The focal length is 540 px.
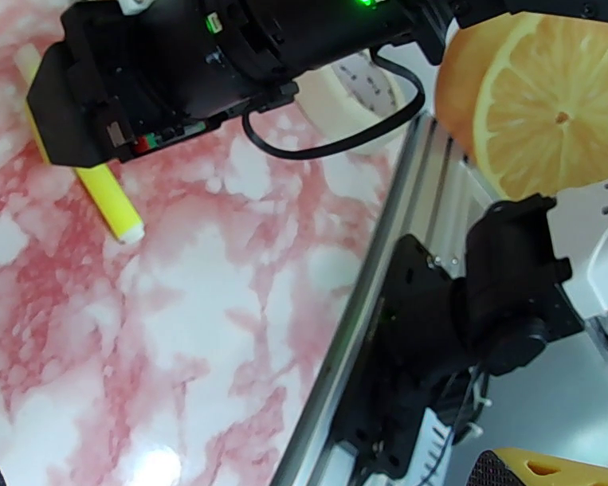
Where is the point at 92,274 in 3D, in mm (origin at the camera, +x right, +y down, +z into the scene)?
(-105, 16, 257)

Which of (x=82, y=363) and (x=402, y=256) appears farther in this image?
(x=402, y=256)

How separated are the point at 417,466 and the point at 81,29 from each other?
0.341 meters

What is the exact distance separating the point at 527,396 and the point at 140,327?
41.5 cm

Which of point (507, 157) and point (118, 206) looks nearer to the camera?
point (118, 206)

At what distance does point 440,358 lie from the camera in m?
0.345

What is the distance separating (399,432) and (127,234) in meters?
0.216

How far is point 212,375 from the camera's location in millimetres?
281

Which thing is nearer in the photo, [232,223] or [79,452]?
[79,452]

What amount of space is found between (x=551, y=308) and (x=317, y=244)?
169 millimetres

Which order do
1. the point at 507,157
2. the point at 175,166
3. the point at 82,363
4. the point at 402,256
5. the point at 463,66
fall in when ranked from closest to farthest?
the point at 82,363 < the point at 175,166 < the point at 402,256 < the point at 463,66 < the point at 507,157

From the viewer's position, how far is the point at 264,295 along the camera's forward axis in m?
0.328

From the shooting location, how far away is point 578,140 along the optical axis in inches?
21.96

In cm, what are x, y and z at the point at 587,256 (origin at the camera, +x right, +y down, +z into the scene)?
(15.2, 0.8, 25.5)

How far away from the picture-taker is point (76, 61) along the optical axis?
186 mm

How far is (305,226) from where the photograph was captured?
377mm

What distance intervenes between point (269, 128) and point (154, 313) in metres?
0.181

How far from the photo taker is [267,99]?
20.9cm

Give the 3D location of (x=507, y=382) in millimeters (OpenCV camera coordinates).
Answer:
(202, 135, 484)

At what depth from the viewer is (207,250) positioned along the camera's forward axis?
0.313 metres

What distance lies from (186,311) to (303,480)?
120 mm

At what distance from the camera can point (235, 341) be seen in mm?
300

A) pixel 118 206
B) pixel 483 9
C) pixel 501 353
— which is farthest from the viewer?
pixel 501 353
